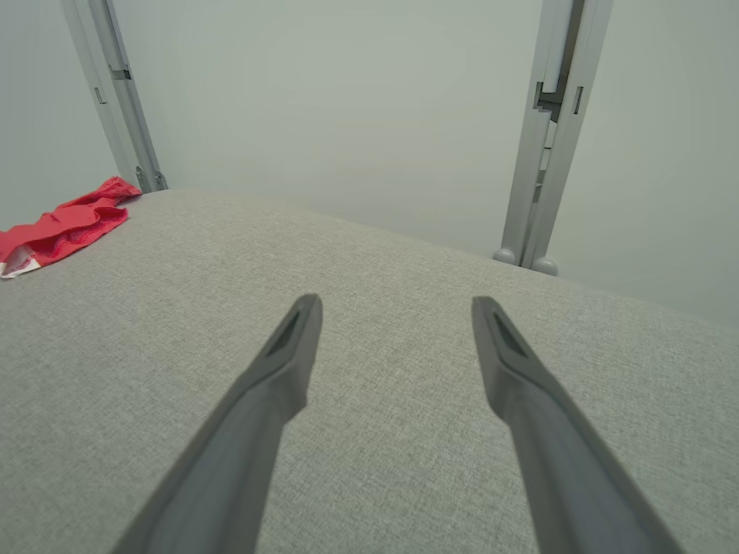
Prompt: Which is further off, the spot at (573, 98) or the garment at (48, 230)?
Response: spot at (573, 98)

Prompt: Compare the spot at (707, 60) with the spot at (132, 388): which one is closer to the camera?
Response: spot at (132, 388)

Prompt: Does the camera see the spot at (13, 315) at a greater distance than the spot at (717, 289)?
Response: no

